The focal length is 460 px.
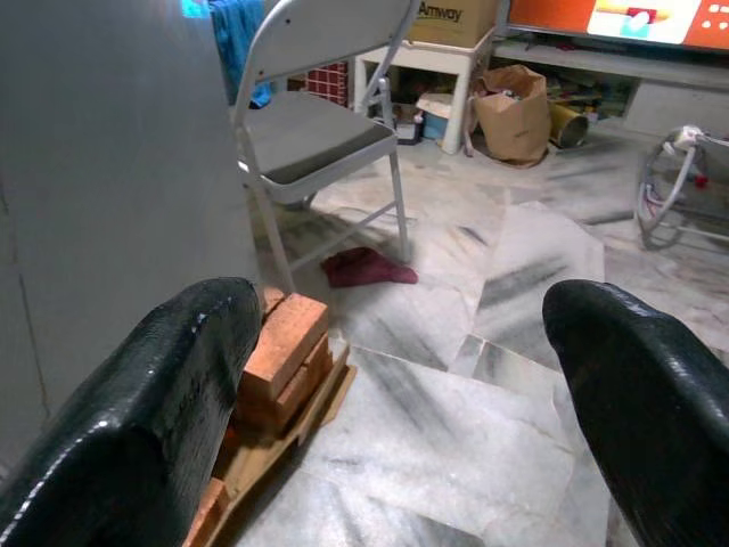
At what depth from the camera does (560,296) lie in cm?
9.7

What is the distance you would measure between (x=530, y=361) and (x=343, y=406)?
434 millimetres

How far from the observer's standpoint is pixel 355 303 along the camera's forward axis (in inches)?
45.90

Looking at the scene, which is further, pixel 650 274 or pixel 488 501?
pixel 650 274

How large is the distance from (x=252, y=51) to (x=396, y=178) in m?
0.541

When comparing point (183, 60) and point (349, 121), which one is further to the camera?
point (349, 121)

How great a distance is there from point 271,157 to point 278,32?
272mm

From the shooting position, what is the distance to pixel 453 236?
1388 millimetres

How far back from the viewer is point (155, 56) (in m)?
0.496

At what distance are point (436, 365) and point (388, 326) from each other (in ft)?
0.500

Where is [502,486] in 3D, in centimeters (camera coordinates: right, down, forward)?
(25.2, 39.6, 83.5)

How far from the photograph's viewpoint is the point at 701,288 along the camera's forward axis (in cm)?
123.5

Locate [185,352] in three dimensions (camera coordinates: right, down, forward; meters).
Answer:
(-0.026, 0.012, 0.066)

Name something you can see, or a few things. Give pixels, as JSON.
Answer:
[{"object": "dark red cloth", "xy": [367, 268]}, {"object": "cardboard box", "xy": [463, 17]}]

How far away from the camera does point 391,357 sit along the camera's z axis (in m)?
1.042

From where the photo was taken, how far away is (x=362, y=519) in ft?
2.592

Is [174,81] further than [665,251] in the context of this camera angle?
No

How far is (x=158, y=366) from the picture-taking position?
0.062 metres
